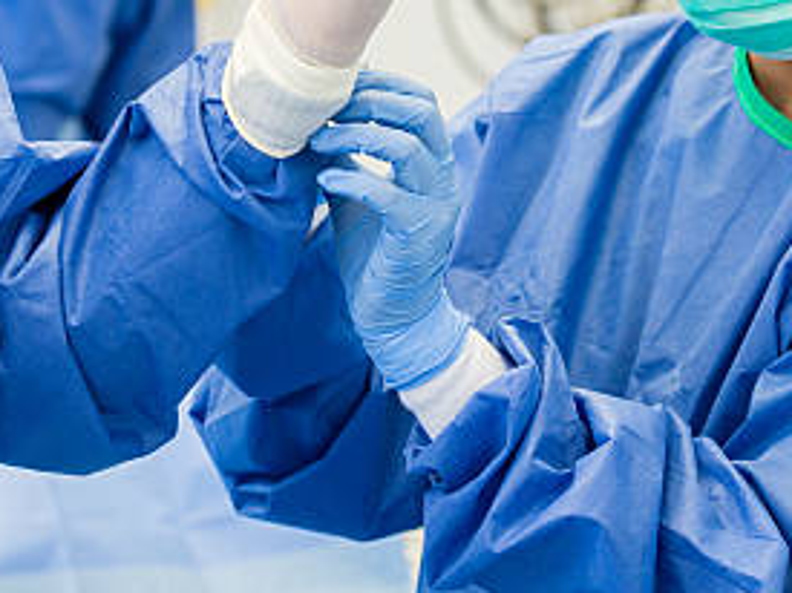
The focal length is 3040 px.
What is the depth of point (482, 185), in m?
1.593
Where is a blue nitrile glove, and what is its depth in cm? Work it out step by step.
Pixel: (396, 225)
Opposite edges: (375, 73), (413, 384)
Span in the image = sqrt((413 - 375)^2 + (384 - 73)^2) = 313 px
True span: about 14.6 cm
Distance = focal length * true span / span in the image = 3040 * 14.6 / 313 = 141.8 cm
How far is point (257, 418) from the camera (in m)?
1.558
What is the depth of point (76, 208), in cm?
146.3
